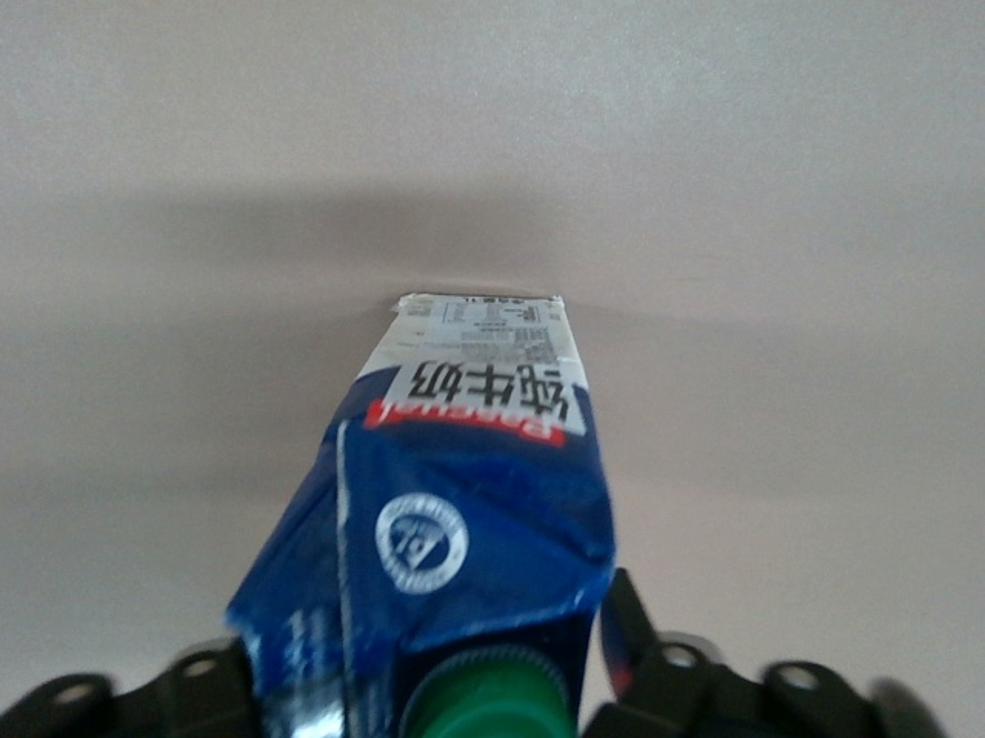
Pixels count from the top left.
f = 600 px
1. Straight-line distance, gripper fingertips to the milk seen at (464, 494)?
From the fingertips, the distance to the milk seen at (464, 494) comes to 60 millimeters.
